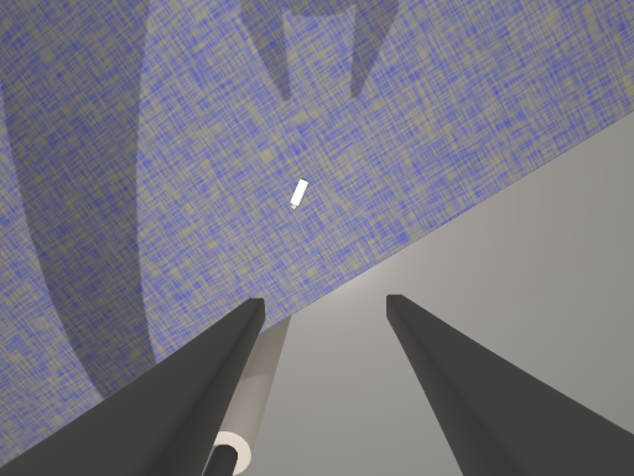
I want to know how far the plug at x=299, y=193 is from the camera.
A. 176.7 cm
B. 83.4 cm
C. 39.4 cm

C

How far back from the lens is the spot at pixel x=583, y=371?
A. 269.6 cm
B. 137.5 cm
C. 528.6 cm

B

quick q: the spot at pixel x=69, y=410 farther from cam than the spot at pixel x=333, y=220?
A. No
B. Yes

B

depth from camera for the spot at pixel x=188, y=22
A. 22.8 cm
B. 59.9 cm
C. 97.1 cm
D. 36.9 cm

D

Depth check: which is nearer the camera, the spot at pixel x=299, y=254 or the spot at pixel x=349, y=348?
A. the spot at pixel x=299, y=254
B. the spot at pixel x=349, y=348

A

